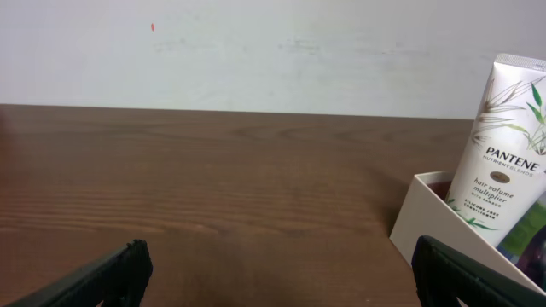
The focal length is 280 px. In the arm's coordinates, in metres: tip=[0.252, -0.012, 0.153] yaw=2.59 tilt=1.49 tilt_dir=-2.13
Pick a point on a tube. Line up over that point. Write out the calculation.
Tube: pixel (499, 180)
Going straight down, the gripper lands: below the image
Gap right in the image: about 0.181 m
Gap up in the image: about 0.110 m
Image right, in the arm's axes = (cos(yaw), sin(yaw)) = (cos(2.59), sin(2.59)) = (-0.852, 0.524)
Image up, in the arm's axes = (-sin(yaw), cos(yaw)) = (-0.524, -0.852)
Move = gap right * image right + gap up * image up = 0.181 * (-0.852, 0.524) + 0.110 * (-0.524, -0.852) = (-0.212, 0.001) m
Goal = tip + move = (0.252, -0.012) + (-0.212, 0.001) = (0.040, -0.011) m
Distance to move = sqrt((-0.212)^2 + 0.001^2) = 0.212 m
Lined up to begin with (within 0.02 m)? 0.212 >= 0.02, so no
